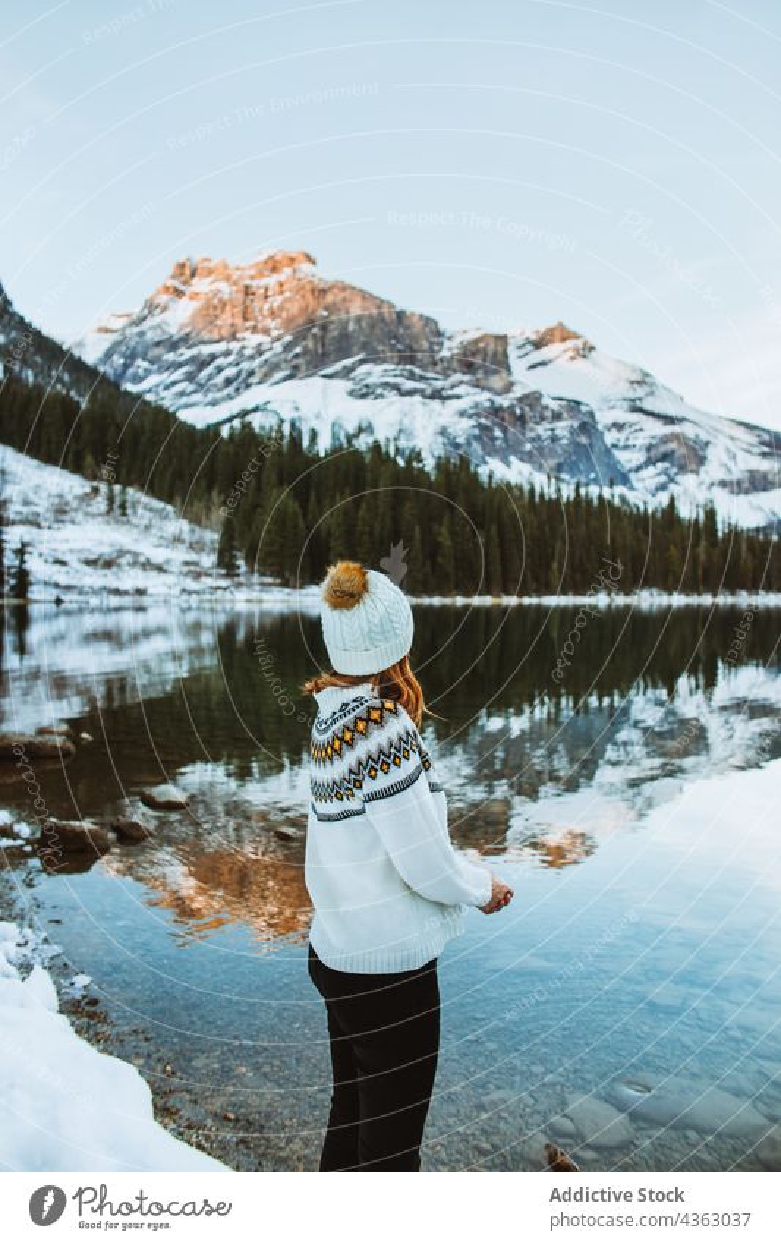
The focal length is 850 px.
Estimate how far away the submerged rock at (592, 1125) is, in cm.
320.3
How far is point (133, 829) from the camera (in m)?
6.730
